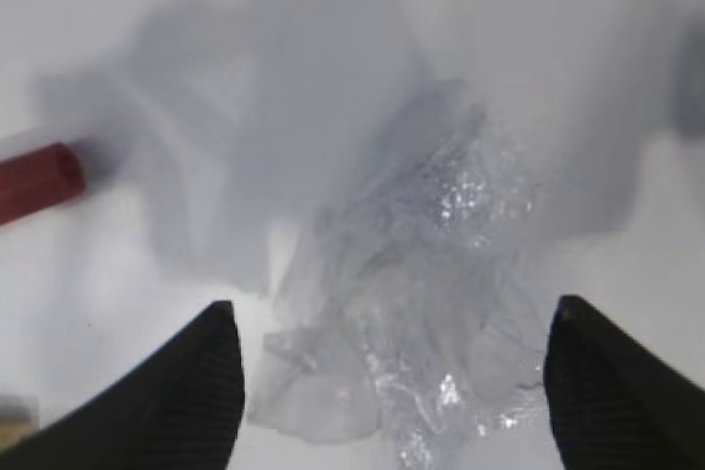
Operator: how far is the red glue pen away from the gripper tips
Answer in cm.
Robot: 7.5
